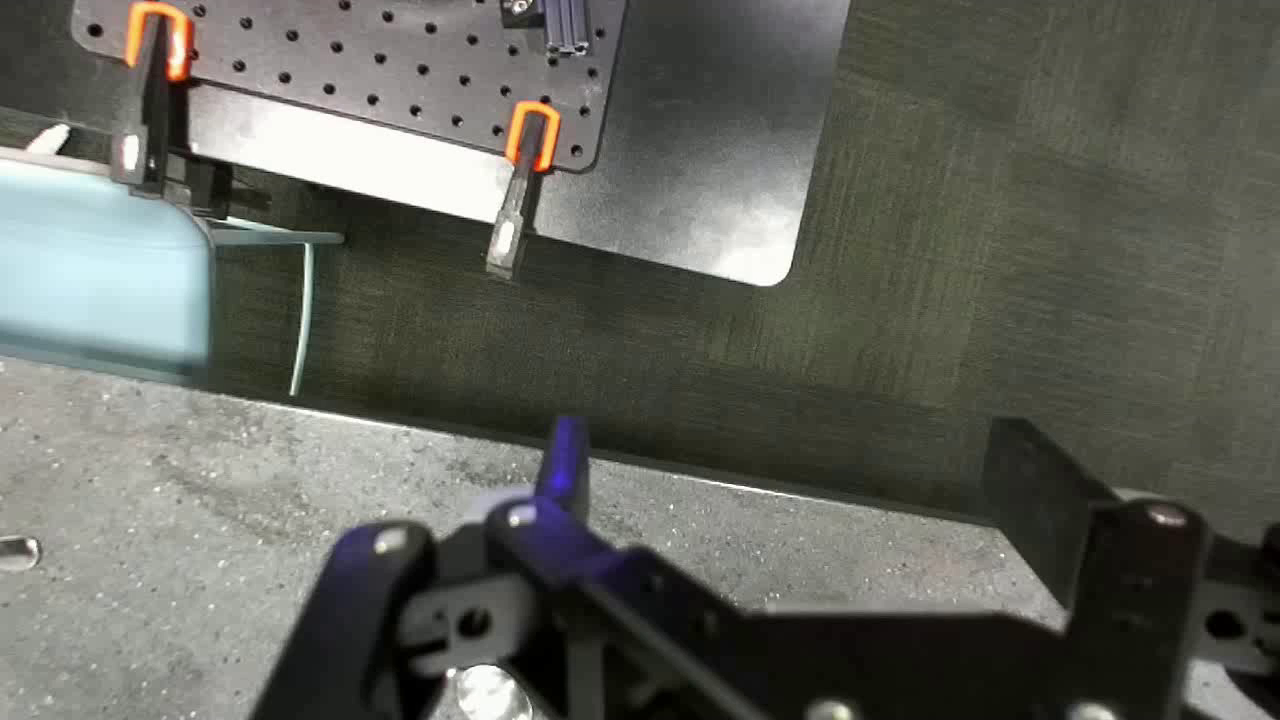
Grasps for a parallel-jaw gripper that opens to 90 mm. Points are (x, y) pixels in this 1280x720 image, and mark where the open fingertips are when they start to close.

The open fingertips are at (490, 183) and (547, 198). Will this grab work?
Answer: Yes

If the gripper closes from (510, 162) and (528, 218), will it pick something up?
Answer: No

